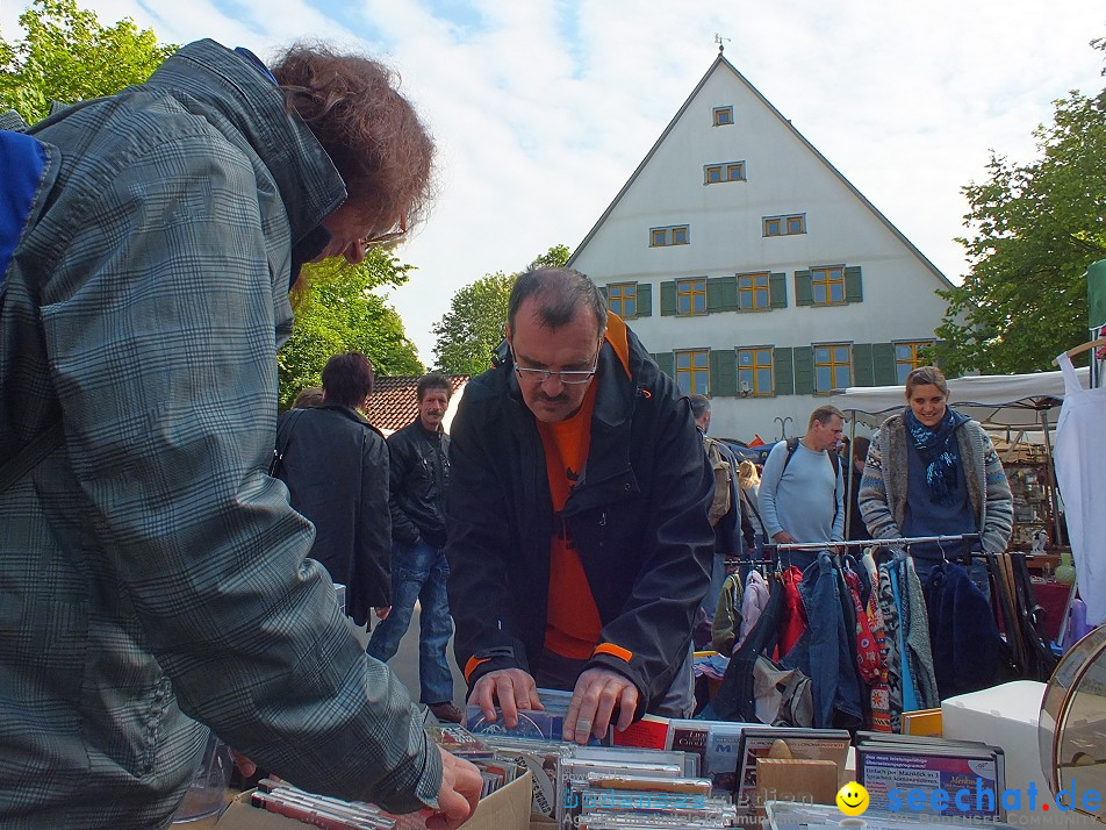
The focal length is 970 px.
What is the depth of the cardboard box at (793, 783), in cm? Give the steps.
Endpoints: (756, 780), (840, 780)
Real size ≈ 15.5 cm
Size in the image = 840 − 756 = 84 px
Depth = focal length × real size ÷ size in the image = 970 × 15.5 ÷ 84 = 179.0 cm
